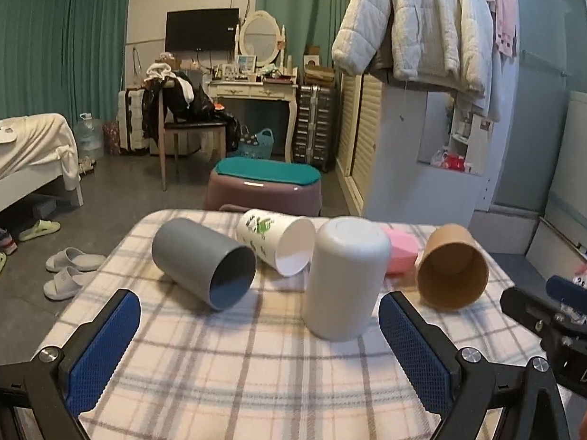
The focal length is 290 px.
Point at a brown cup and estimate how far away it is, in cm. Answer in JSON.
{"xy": [453, 269], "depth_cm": 32.2}
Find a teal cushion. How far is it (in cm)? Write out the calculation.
Position in the image: (268, 170)
Edge pixels: (216, 164), (320, 177)
Apparent span = √((320 − 216)² + (177 − 164)²) = 105 px
Actual span ≈ 30.7 cm
Distance from the camera = focal length × actual span / apparent span = 290 × 30.7 / 105 = 84.8 cm
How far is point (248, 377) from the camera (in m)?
0.213
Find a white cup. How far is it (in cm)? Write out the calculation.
Position in the image: (281, 239)
Edge pixels: (270, 266), (279, 213)
Apparent span = √((279 − 270)² + (266 − 213)²) = 54 px
Actual span ≈ 6.1 cm
Distance from the camera = focal length × actual span / apparent span = 290 × 6.1 / 54 = 32.8 cm
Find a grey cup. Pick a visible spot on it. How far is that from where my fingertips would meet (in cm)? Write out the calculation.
Where the fingertips would meet: pixel (258, 285), depth ≈ 13.1 cm
Grey cup: pixel (204, 261), depth ≈ 26.2 cm
Ahead = object depth − fingertip depth = 26.2 − 13.1 = 13.1 cm
Right of the fingertips ≈ -4.9 cm
Down from the fingertips ≈ 1.2 cm
Total distance = √(ahead² + right² + down²) = √(13.1² + (-4.9)² + 1.2²) = 14.0 cm
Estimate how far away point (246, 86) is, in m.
2.209
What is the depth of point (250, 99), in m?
2.436
